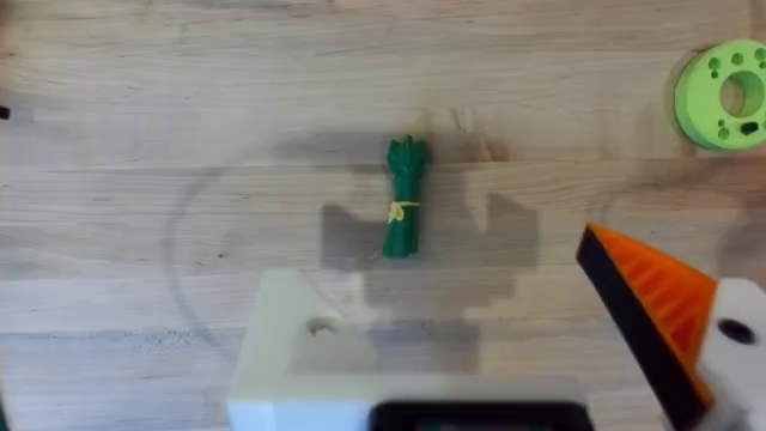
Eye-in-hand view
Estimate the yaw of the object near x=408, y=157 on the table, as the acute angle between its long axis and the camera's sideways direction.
87 deg

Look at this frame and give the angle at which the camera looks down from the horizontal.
85 deg

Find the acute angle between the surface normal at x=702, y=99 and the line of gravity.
4 deg

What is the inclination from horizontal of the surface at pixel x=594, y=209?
0 deg

